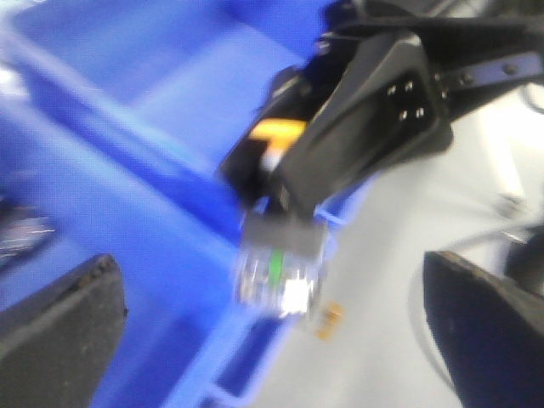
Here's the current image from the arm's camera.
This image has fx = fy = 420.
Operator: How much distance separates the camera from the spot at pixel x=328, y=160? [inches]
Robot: 6.2 in
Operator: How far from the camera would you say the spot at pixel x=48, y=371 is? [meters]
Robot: 0.071 m
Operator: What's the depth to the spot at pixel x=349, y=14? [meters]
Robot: 0.212 m
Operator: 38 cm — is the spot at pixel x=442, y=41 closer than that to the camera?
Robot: yes
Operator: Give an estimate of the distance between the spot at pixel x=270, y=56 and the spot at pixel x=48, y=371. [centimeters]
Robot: 65.7 cm
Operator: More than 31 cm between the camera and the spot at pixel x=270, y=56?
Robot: yes
